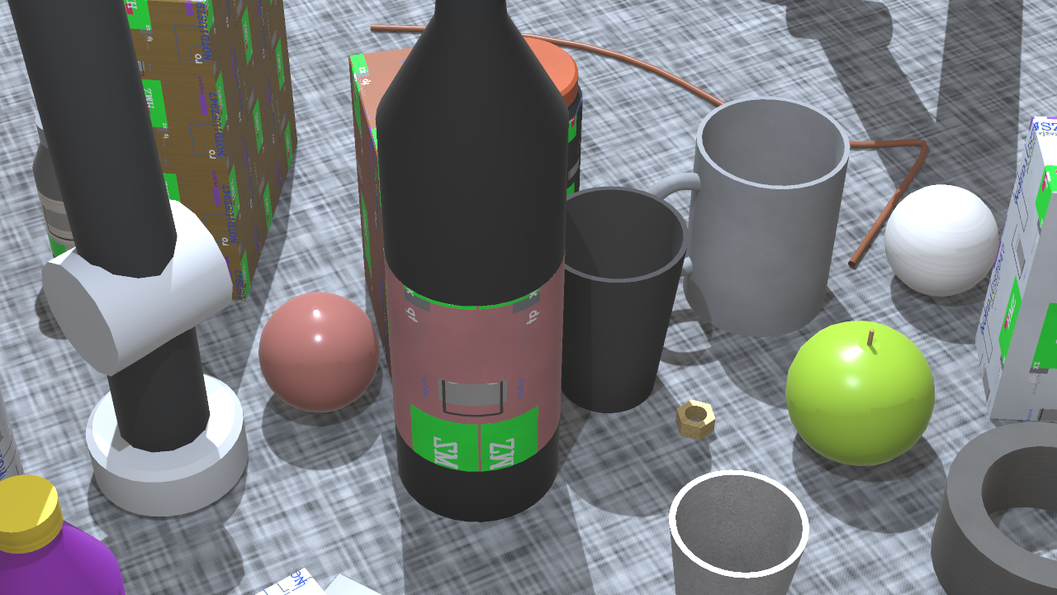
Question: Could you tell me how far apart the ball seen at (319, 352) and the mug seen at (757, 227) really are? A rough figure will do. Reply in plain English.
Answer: It's about 252 mm.

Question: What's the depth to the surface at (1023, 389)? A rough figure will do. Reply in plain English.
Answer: I'd estimate 943 mm.

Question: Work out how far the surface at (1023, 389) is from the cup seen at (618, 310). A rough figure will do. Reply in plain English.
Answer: The distance is about 235 mm.

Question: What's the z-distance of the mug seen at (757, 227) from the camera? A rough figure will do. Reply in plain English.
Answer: That's 952 mm.

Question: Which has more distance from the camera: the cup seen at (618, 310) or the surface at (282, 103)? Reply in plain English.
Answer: The surface at (282, 103).

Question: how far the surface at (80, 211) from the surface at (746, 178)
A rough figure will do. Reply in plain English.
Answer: My estimate is 418 mm.

